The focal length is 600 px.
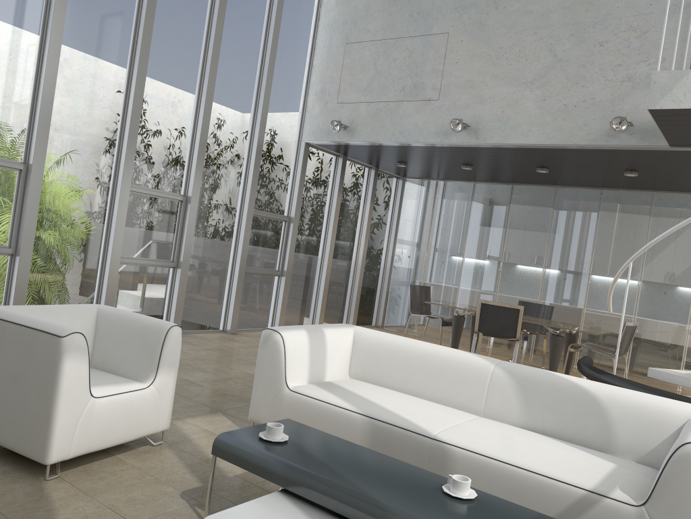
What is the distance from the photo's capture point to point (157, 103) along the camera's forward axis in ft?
21.3

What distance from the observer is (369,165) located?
9.82 m

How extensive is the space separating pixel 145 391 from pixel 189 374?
6.61 ft

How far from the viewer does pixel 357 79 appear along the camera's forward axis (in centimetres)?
791

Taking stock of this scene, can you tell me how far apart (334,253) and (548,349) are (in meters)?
3.55

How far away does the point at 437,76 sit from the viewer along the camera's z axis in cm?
722

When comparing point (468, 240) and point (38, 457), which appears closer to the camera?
point (38, 457)

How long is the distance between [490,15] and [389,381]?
4.80 m

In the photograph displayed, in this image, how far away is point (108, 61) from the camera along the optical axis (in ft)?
19.6

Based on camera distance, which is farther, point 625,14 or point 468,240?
point 468,240

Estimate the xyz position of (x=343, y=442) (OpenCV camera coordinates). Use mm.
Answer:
(-11, 833, 2731)

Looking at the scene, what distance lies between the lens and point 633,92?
19.5 feet

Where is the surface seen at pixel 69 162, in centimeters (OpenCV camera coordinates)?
(-267, -94, 580)

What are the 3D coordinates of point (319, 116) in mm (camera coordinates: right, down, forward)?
(-358, -1966, 8245)

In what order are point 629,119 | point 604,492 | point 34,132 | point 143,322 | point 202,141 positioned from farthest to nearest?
1. point 202,141
2. point 629,119
3. point 34,132
4. point 143,322
5. point 604,492

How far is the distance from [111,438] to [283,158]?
5.66 metres

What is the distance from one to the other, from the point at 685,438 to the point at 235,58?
6.39 metres

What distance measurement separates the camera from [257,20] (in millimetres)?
7514

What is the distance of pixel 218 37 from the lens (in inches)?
272

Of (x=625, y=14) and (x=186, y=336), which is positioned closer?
(x=625, y=14)

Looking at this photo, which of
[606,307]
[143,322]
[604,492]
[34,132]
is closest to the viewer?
[604,492]

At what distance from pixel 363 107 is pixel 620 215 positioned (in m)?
3.97

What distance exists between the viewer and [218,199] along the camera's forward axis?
24.2ft
